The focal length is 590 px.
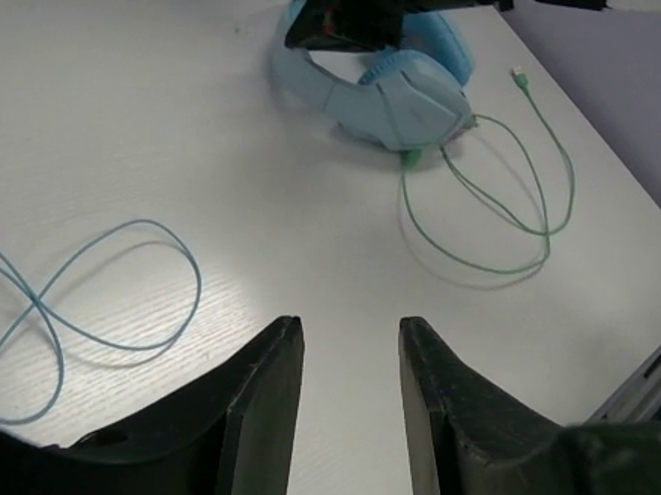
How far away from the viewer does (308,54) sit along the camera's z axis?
575 millimetres

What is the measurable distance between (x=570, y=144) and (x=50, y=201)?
619 mm

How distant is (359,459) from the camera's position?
0.42 metres

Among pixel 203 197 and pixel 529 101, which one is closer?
pixel 203 197

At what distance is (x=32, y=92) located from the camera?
0.47 meters

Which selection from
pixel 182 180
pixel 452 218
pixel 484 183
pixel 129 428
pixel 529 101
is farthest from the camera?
pixel 529 101

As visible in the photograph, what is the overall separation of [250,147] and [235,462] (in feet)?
1.51

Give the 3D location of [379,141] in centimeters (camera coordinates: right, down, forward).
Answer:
(5.0, -10.6, 59.3)

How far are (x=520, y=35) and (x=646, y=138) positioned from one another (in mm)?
244

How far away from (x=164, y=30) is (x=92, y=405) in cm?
35.6

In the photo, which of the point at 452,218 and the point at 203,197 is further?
the point at 452,218

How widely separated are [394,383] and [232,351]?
5.16 inches

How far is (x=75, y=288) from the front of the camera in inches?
15.77

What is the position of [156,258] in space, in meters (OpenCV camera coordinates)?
(-0.125, 0.008, 0.435)

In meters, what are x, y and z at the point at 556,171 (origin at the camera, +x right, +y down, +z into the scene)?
(0.279, -0.094, 0.710)

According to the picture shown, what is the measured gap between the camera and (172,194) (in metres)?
0.47

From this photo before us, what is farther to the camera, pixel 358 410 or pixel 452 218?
pixel 452 218

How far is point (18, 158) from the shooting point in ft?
1.42

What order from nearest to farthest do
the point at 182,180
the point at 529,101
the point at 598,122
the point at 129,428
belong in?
the point at 129,428 → the point at 182,180 → the point at 529,101 → the point at 598,122

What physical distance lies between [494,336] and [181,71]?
37.3 cm

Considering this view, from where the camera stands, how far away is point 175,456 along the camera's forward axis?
0.06 m

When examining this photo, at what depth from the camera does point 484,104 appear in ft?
2.37

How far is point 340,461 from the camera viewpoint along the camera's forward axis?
1.348ft
